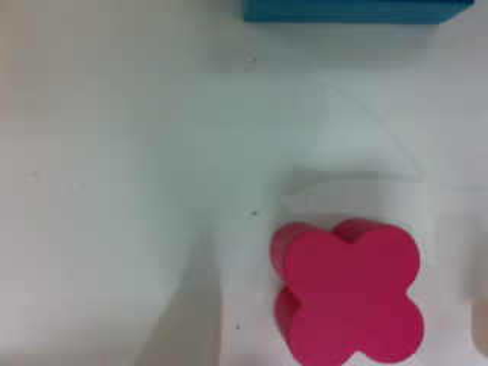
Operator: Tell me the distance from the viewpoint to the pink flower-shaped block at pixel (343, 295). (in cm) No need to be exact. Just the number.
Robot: 13
